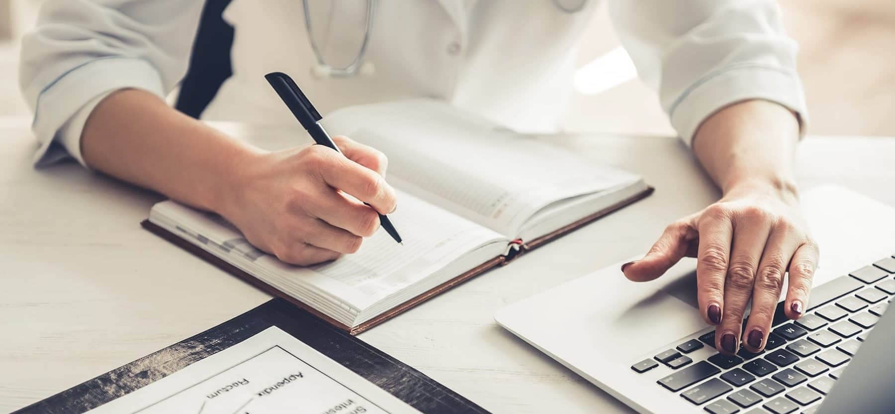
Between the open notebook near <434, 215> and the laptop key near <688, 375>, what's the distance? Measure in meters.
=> 0.215 m
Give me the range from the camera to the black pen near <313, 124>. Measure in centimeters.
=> 70.9 cm
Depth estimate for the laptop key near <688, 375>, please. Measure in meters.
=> 0.619 m
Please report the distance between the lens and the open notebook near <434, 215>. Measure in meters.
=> 0.760 m
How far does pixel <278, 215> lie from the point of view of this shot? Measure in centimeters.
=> 70.3 cm
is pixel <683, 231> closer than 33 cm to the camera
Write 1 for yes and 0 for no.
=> 0
